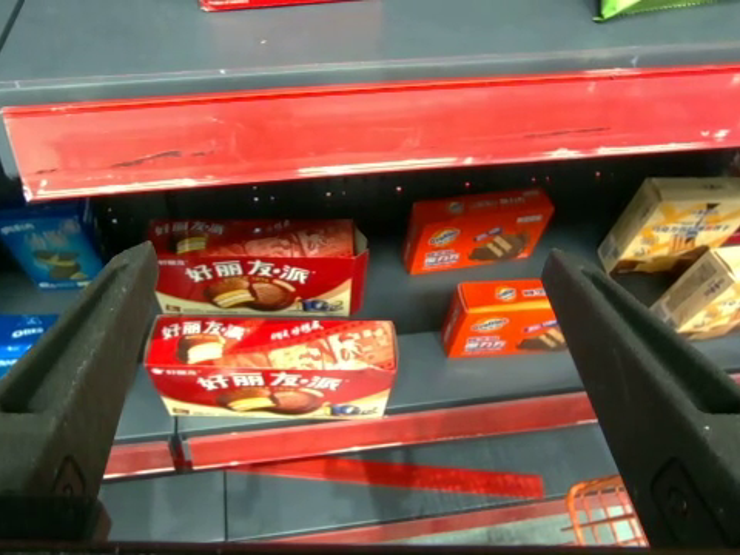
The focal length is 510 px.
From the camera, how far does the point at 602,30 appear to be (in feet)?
0.859

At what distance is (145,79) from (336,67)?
0.087 m

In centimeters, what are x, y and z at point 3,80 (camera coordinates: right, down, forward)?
(-16.5, -8.9, 21.0)

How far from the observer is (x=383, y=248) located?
625mm

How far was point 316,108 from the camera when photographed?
0.788ft

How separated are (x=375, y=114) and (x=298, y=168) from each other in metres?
0.046

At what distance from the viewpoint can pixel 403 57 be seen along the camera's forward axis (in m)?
0.238

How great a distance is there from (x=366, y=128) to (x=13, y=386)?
0.208m

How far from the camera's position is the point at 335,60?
0.234 meters

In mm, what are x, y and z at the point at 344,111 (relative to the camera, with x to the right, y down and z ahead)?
(-13, -81, 245)

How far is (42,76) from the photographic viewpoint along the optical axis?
0.705 feet

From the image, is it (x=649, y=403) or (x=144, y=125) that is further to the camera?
(x=144, y=125)

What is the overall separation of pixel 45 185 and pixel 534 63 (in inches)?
9.43

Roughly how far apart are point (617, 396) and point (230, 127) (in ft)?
0.654

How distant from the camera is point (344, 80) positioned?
0.235 meters

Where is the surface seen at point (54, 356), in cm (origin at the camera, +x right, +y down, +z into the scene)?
(-5.4, 1.4, 8.1)

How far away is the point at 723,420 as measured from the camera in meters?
0.083

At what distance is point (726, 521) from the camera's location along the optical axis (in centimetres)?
7.4

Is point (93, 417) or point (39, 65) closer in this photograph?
point (93, 417)

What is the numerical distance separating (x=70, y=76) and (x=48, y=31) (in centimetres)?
5.1

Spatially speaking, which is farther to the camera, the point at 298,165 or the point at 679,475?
the point at 298,165
